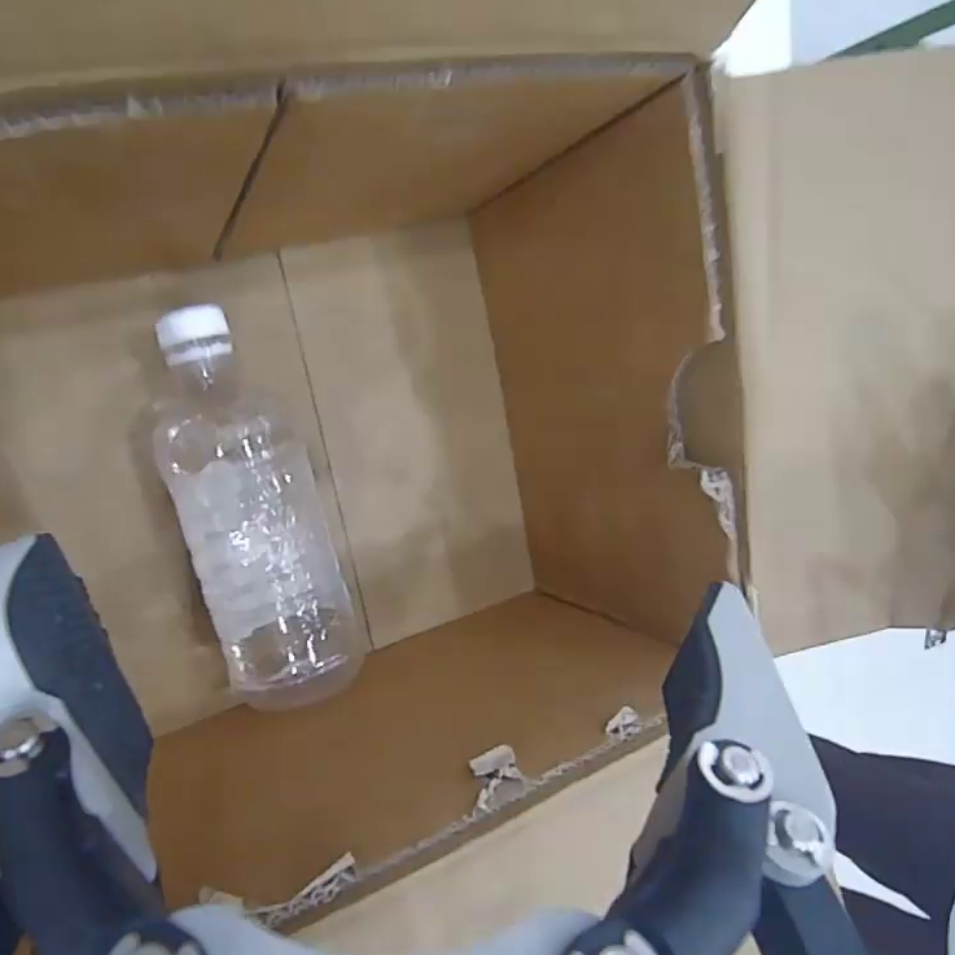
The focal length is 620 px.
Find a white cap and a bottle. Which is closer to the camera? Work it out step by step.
White cap: at (195, 331), depth ≈ 25.4 cm
Bottle: at (235, 468), depth ≈ 28.7 cm
Compare the depths: 25.4 < 28.7
Answer: white cap
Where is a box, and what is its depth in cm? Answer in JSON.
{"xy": [603, 336], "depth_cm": 28.3}
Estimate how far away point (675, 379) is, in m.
0.26
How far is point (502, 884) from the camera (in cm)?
22.2
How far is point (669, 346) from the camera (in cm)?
25.5
